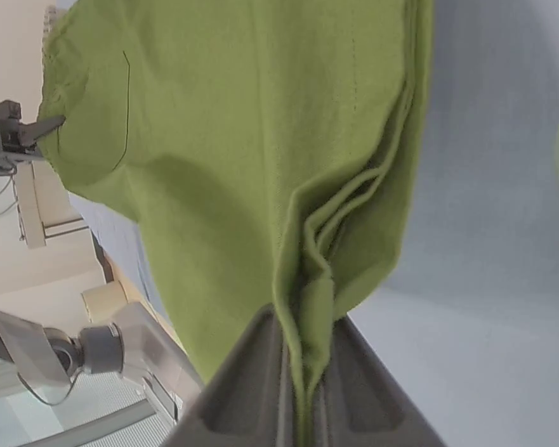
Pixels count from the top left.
### Is point x=483, y=174 more distant from the camera than 8 cm? (yes/no)
yes

### Estimate the distance between the camera and point x=468, y=77. Report lengths in cm.
9.6

### How far is point x=141, y=112 from me, looking through this camera? Report lengths in cm.
26.6

### how much behind point x=542, y=115 is point x=43, y=214
Report lengths in cm.
253.6

